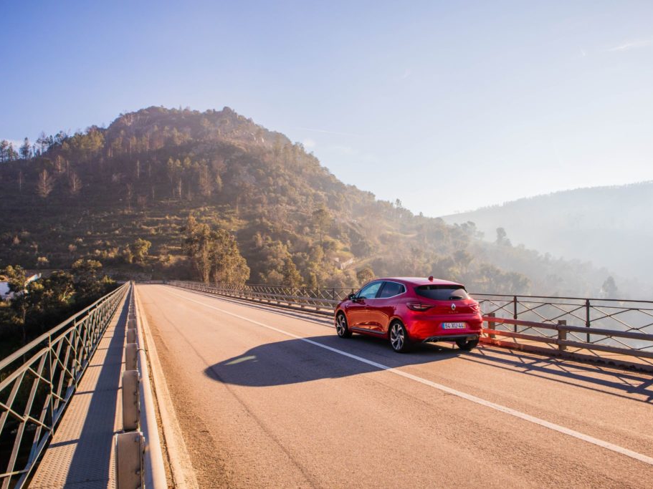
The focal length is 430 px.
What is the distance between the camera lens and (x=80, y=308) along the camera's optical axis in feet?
166

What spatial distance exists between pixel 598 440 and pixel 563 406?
124 cm

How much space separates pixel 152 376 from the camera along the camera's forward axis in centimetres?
748

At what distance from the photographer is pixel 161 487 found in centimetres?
279

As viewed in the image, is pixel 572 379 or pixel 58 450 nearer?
pixel 58 450

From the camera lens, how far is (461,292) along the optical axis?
966cm

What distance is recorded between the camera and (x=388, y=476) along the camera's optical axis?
3694 millimetres

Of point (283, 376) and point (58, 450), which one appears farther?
point (283, 376)

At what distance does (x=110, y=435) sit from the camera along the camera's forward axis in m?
4.89

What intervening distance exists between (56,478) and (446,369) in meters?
6.15

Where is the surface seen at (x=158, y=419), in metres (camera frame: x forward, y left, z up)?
(5.25, 2.06, -2.15)

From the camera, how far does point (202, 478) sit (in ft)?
12.5

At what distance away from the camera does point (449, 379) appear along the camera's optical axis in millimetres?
7040

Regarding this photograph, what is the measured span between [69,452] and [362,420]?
10.5 ft

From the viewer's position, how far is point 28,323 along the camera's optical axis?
5137cm

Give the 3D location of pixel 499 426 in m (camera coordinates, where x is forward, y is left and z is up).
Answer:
(4.88, -1.98, -2.09)

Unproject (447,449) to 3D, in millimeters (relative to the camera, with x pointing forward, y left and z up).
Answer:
(4257, -1213, -2055)

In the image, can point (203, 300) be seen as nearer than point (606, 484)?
No

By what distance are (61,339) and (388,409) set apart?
4742 millimetres

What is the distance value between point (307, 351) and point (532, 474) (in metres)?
6.54

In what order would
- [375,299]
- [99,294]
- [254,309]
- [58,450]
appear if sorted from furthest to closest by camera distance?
[99,294], [254,309], [375,299], [58,450]

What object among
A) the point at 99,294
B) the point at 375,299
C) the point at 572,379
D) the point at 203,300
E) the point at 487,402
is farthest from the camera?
the point at 99,294

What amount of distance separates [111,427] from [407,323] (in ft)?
19.6
